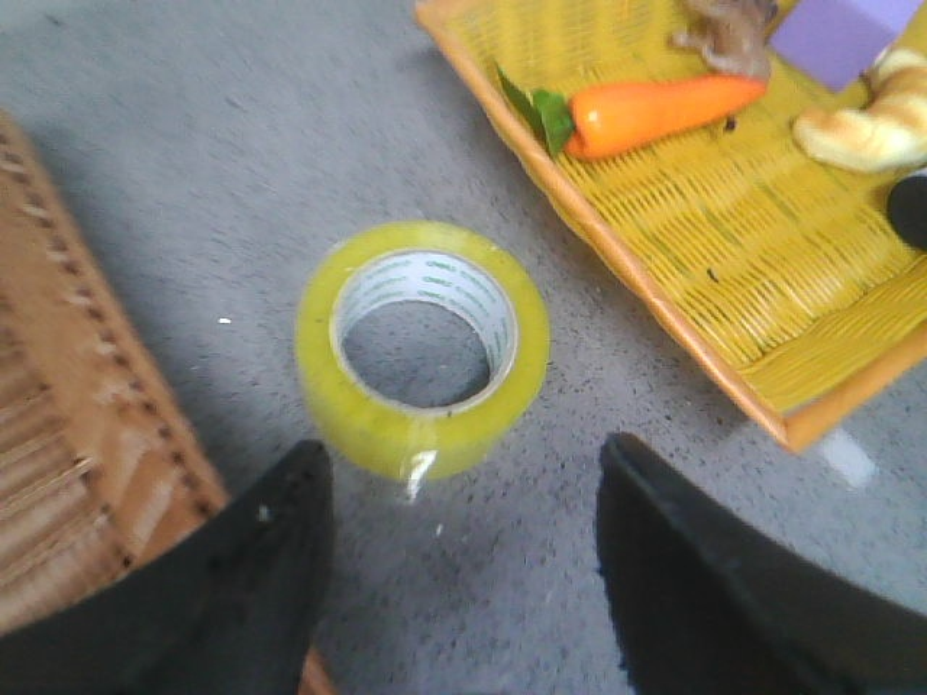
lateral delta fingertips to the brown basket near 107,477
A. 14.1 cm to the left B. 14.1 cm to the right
A.
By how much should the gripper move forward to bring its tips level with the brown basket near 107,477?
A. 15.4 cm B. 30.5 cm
A.
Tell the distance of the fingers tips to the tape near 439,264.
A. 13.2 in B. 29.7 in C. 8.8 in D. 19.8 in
C.
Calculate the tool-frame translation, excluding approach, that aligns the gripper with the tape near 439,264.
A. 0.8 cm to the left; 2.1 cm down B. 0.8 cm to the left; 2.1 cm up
A.
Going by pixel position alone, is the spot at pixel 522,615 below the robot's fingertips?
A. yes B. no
A.
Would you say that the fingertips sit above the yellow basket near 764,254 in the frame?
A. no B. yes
A.
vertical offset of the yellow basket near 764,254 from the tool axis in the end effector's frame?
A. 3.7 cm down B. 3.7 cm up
A.
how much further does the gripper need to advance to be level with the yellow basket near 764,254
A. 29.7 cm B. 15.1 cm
A.
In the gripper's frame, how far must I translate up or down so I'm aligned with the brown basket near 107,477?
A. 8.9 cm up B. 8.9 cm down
B.
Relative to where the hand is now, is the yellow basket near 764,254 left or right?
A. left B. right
B.
